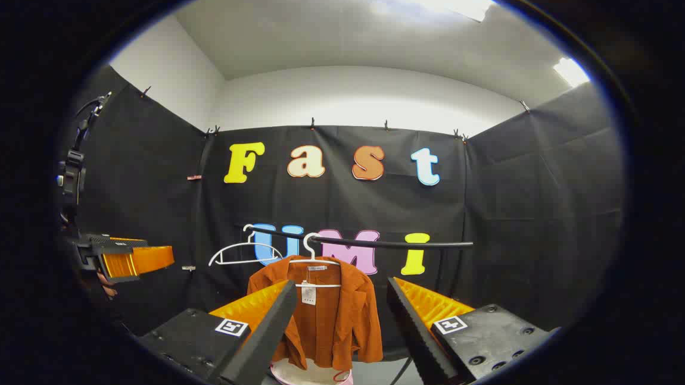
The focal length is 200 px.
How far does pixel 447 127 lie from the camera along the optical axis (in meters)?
1.33

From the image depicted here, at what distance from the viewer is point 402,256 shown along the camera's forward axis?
3.343 ft

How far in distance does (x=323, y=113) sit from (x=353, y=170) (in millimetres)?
860

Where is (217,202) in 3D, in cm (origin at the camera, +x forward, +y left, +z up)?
(104.0, 80.8, -7.3)

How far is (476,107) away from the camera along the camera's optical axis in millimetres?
1809

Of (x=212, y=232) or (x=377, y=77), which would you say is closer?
(x=212, y=232)

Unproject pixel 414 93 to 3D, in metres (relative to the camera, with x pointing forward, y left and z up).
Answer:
(1.785, -0.823, 1.290)

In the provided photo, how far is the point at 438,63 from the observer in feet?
5.66

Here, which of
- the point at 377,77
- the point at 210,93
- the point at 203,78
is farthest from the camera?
the point at 377,77

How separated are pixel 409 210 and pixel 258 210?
913 mm

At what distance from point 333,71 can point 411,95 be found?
37.71 inches

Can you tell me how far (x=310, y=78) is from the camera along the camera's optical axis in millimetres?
1759

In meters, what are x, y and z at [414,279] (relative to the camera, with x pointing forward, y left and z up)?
(0.981, -0.437, -0.600)

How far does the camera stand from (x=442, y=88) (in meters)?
1.85

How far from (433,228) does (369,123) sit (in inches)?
37.17

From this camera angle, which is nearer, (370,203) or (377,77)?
(370,203)

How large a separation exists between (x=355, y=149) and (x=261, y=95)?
138.4 centimetres

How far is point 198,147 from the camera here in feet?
3.35

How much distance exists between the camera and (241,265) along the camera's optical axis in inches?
39.31

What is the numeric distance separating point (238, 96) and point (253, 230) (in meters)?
1.89

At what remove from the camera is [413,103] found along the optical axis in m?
1.73

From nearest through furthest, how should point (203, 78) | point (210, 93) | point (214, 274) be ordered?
point (214, 274) < point (203, 78) < point (210, 93)

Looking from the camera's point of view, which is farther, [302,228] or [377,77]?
[377,77]
